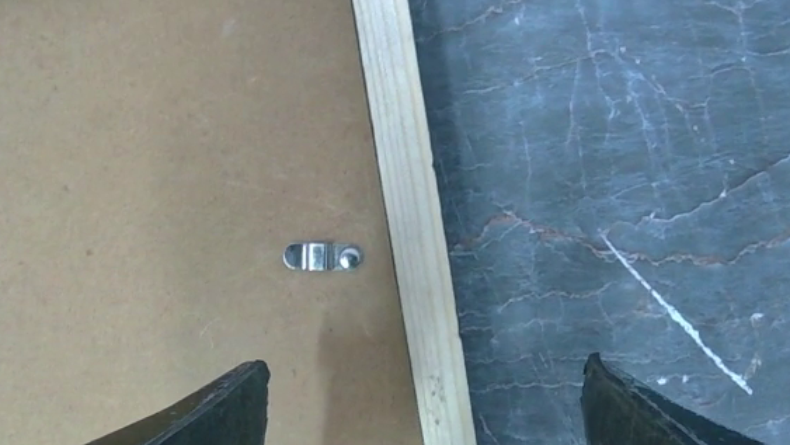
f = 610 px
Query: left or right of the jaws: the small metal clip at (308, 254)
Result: left
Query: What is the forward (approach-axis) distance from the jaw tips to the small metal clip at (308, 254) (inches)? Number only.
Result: 1.7
